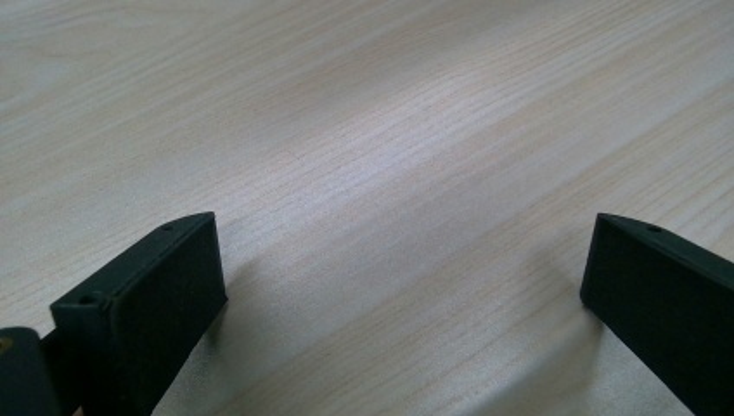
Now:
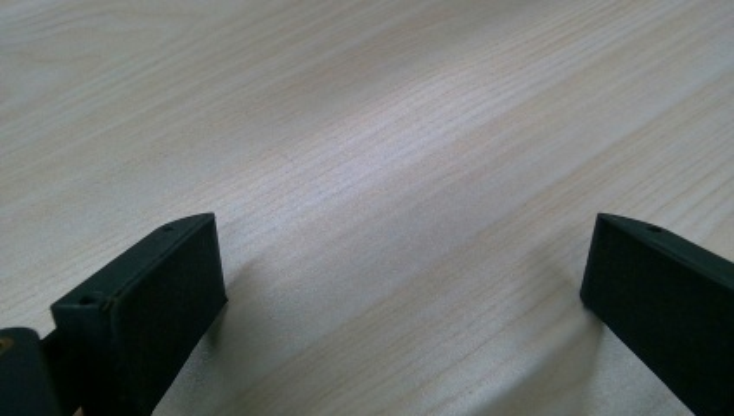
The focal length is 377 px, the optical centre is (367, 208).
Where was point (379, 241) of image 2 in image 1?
[387, 240]
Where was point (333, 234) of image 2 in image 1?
[340, 232]
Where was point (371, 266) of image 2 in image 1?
[378, 264]
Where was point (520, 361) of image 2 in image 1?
[526, 362]
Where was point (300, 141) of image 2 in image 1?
[308, 138]
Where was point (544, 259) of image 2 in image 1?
[552, 260]
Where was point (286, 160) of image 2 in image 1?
[294, 157]
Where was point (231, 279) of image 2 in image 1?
[237, 276]
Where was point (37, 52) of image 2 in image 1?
[48, 47]
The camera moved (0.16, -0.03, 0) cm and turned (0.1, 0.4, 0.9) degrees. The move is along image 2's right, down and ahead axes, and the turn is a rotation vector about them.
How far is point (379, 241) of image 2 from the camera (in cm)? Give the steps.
Same point in image 1: (387, 240)
Lens distortion: small
Corrected for the turn = (387, 240) rotated by (-0.1, -0.4, -0.9) degrees = (385, 240)
Parallax in x = 385 - 379 = 6 px, too small to triangulate
Depth ≈ 10.8 cm
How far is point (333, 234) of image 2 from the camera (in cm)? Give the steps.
Same point in image 1: (340, 232)
Lens distortion: small
Corrected for the turn = (340, 232) rotated by (-0.1, -0.4, -0.9) degrees = (338, 233)
Parallax in x = 338 - 333 = 5 px, too small to triangulate
Depth ≈ 10.9 cm
